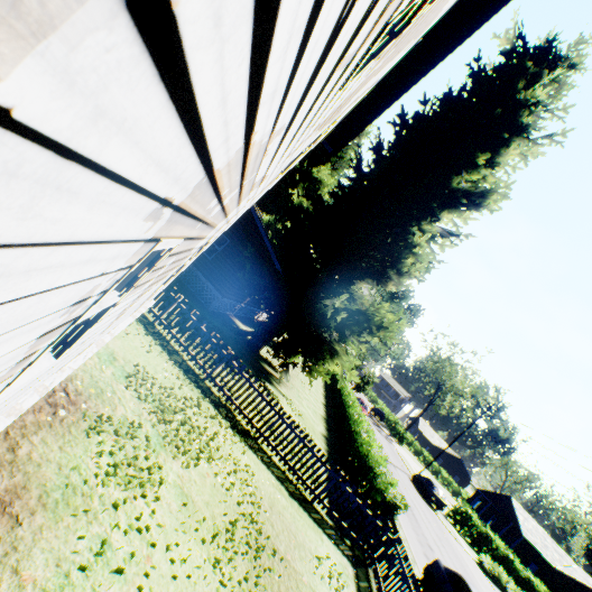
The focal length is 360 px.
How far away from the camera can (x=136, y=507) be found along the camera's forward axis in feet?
17.3

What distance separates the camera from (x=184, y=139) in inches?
40.8

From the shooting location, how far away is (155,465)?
6.28 metres

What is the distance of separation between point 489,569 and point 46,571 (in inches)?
1393

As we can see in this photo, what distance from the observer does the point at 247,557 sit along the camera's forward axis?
21.0ft

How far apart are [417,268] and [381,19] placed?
18.4 meters

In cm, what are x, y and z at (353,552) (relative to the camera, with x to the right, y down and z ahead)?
(171, 762, 1045)

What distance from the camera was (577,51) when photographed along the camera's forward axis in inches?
837

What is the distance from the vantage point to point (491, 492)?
4584cm

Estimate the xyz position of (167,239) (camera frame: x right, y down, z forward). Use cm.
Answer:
(-86, -38, 242)

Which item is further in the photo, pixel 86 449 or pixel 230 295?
pixel 230 295

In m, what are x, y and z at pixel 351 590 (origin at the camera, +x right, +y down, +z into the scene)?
(1.35, 7.20, 8.57)

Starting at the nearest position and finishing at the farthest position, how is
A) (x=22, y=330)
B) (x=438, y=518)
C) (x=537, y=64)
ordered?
(x=22, y=330)
(x=537, y=64)
(x=438, y=518)

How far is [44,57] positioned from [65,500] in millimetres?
5615

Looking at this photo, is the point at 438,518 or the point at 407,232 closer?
the point at 407,232

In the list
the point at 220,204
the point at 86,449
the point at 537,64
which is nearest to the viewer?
the point at 220,204

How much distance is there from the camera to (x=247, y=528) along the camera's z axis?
279 inches

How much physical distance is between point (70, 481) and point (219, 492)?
3331mm

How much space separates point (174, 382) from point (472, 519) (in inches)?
1506

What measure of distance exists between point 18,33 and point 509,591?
3952cm

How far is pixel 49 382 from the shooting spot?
169 inches

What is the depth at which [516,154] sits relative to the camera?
1960cm
